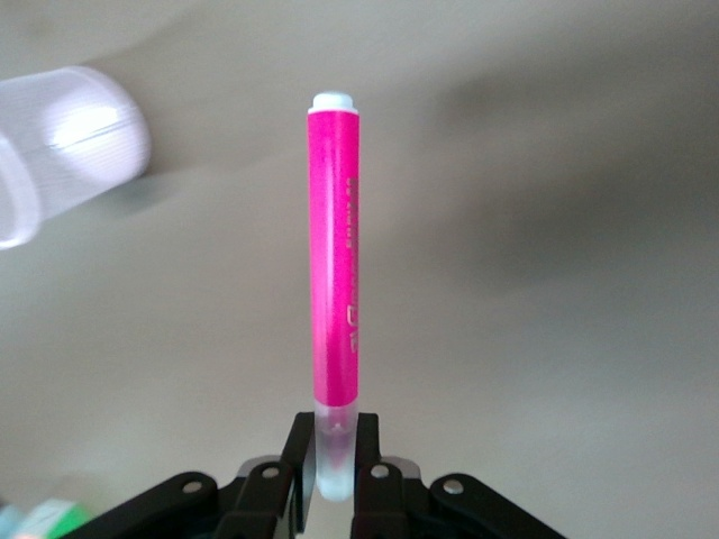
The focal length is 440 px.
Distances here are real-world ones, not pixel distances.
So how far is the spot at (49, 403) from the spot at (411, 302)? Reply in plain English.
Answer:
The segment joining the spot at (49, 403) and the spot at (411, 302) has a length of 494 mm.
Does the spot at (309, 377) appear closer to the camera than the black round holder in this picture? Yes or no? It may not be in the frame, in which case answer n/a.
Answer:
n/a
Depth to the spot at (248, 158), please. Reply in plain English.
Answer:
From the lens, the spot at (248, 158) is about 285 mm away.
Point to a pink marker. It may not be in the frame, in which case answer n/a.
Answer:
(335, 271)
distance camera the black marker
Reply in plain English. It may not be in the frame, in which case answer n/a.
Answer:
n/a
